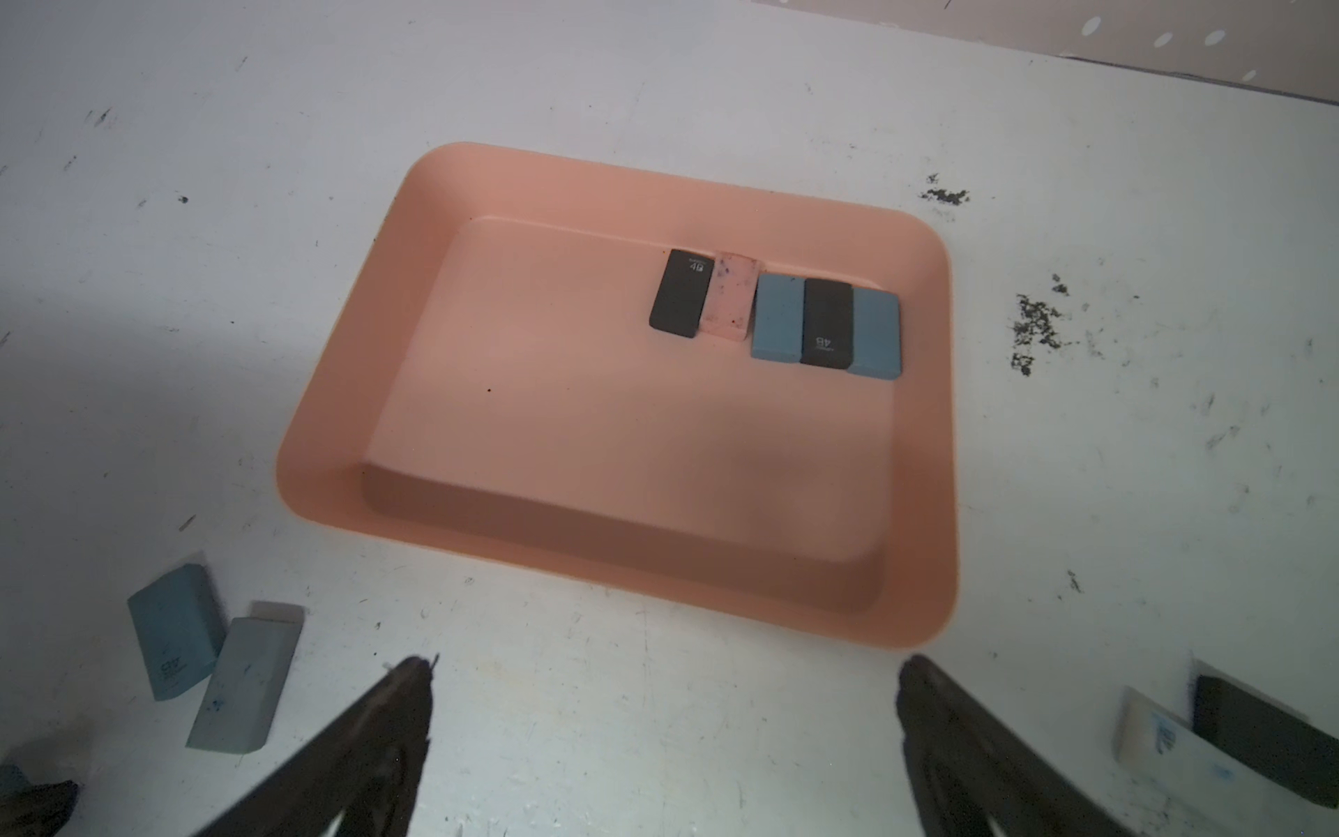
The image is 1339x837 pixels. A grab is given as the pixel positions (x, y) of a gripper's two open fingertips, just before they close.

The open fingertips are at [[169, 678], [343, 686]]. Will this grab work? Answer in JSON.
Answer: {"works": false, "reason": "finger_hits_object"}

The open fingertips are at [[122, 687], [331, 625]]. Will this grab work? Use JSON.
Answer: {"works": true}

